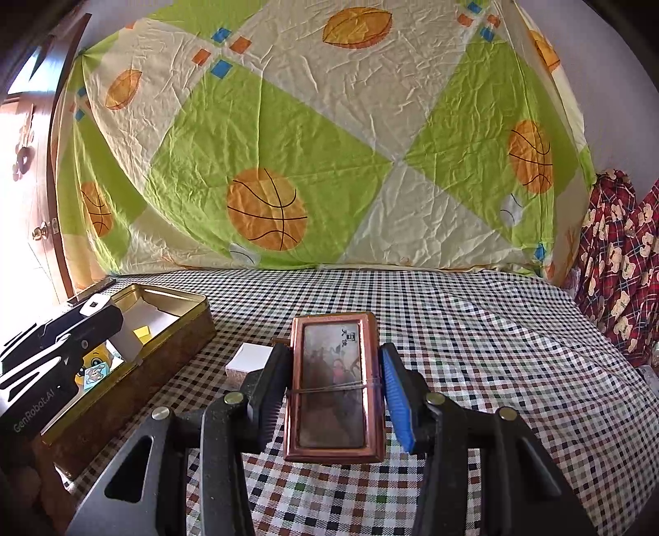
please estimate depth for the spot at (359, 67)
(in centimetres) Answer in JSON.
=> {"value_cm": 32.5}
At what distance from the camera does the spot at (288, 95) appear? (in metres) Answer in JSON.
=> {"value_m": 0.352}
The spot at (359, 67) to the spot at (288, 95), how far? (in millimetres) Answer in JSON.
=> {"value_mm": 137}
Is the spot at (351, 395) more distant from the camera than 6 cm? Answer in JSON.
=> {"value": true}
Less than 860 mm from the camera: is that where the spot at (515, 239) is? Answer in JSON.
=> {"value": true}
